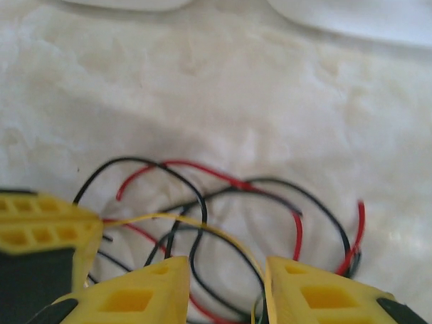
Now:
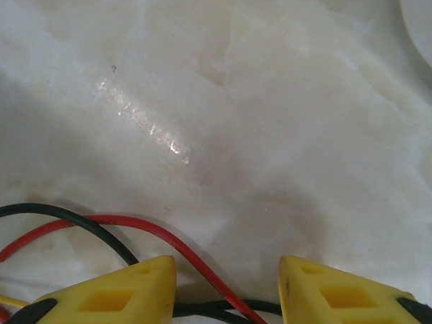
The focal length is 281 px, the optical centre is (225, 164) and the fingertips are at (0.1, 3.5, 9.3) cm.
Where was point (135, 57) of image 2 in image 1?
[150, 77]
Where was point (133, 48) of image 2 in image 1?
[147, 74]
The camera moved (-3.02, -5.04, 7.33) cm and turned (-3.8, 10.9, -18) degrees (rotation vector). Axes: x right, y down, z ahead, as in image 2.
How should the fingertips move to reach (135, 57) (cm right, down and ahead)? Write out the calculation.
Same point in image 1: (150, 77)
Lens distortion: small
Without the rotation = (150, 77) rotated by (3.8, -10.9, 18) degrees = (125, 20)
Disparity in y = 20 - 57 = -37 px
Pixels from centre = 20 - 164 = -144 px
Depth = (focal length × move down - pixels from centre × move ahead) / disparity = (281 × (-5.04) - (-144) × 7.33) / (-37) = (-1416.24 - (-1055.52)) / (-37) = -360.72 / (-37) = 9.7 cm
Right of the camera = (x - centre x) × depth / focal length = (135 - 225) × 9.7 / 281 = -3.1 cm
Down from the camera = (y - centre y) × depth / focal length = (57 - 164) × 9.7 / 281 = -3.7 cm
From the fingertips = (right, down, depth) - fingertips = (-3.1, -3.7, 9.7) - (0.1, 3.5, 9.3) = (-3.2, -7.2, 0.4) cm
Between the fingers? no
